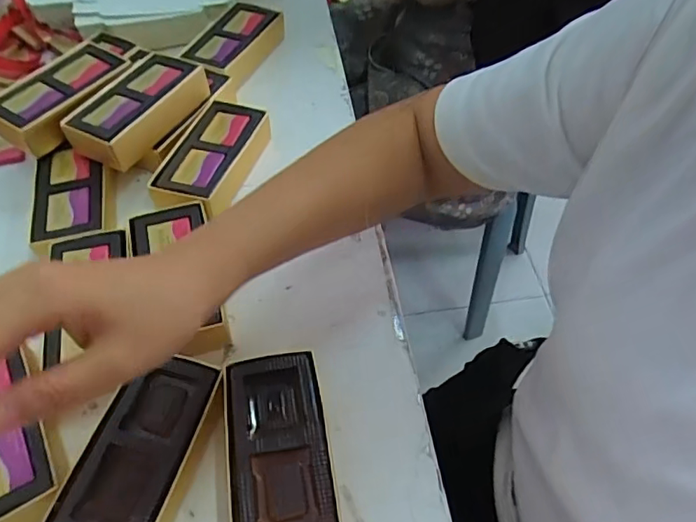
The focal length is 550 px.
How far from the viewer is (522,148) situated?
0.320 m

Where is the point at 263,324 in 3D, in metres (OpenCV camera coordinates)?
(-0.060, 0.046, 0.389)

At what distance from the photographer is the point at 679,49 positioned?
237mm

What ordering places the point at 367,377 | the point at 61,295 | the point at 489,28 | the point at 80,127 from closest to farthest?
the point at 61,295 → the point at 367,377 → the point at 80,127 → the point at 489,28

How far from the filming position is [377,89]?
796 mm

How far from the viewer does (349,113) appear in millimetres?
535

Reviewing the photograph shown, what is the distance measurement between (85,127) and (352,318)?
0.257 metres

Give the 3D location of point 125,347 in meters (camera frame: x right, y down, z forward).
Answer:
(-0.092, 0.036, 0.225)

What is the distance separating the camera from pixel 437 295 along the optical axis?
1246 mm

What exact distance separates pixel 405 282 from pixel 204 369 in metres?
0.929

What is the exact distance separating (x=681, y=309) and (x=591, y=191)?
8.4 cm

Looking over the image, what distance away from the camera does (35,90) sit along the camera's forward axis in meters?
0.457

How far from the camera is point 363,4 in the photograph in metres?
0.833

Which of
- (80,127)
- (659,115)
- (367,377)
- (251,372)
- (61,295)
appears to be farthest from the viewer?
(80,127)

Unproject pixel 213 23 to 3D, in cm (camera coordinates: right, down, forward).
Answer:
(-14.0, -24.7, 56.9)

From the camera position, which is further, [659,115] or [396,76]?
[396,76]

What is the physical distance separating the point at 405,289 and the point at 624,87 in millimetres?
993

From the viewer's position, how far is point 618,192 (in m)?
0.279

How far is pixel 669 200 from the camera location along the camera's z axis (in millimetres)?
251

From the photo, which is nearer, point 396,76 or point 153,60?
point 153,60

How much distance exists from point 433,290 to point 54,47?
88.6 centimetres

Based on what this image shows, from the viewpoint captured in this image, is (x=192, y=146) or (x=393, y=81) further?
(x=393, y=81)

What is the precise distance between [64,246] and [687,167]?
1.274ft
